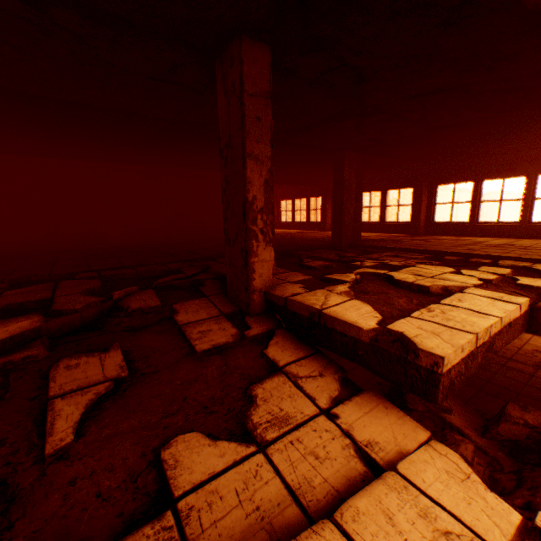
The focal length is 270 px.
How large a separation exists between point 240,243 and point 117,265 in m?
3.32

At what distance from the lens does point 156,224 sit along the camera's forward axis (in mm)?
9766

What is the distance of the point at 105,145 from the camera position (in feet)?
21.8

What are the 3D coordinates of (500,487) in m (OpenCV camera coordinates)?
(2.87, 2.70, 3.37)

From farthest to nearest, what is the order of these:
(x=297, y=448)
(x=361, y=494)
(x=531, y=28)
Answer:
(x=531, y=28), (x=297, y=448), (x=361, y=494)

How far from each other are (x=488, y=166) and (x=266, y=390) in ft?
36.3

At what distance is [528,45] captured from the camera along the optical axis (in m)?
2.42

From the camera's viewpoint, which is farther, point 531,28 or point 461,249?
point 461,249

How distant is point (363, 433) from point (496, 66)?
3.82 m

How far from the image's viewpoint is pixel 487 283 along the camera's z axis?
3.75 m

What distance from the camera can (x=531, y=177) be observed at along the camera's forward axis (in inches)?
327

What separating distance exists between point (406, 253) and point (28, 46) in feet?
23.9

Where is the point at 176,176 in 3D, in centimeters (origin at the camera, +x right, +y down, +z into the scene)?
(-345, -345, 991)

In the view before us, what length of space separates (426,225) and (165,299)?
35.7 ft

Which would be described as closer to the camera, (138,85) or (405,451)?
(405,451)

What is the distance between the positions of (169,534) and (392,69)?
171 inches

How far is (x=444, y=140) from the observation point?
269 inches

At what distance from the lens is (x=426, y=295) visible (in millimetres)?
3348

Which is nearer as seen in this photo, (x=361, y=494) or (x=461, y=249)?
(x=361, y=494)

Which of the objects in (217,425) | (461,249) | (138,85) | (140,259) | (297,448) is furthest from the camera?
(461,249)

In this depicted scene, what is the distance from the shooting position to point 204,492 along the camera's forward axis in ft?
4.82

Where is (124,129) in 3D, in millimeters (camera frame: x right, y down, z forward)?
(-2954, -2852, 5480)

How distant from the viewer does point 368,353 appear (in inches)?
86.3
